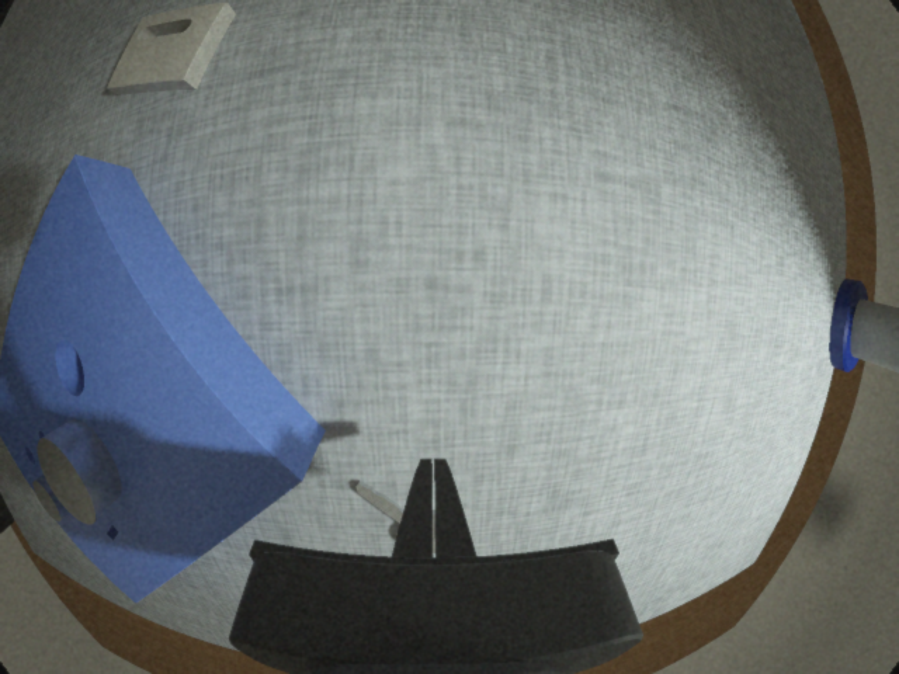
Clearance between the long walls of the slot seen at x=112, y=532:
0.5cm
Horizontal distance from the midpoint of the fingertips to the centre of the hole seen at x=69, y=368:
16.3cm
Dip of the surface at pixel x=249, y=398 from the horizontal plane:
90°
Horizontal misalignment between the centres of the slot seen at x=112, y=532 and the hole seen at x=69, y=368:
9.6cm
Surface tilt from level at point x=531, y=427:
0°
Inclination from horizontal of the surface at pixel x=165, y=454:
0°
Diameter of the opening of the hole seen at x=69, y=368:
2.5cm
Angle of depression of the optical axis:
76°
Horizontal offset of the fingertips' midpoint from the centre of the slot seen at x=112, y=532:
18.6cm
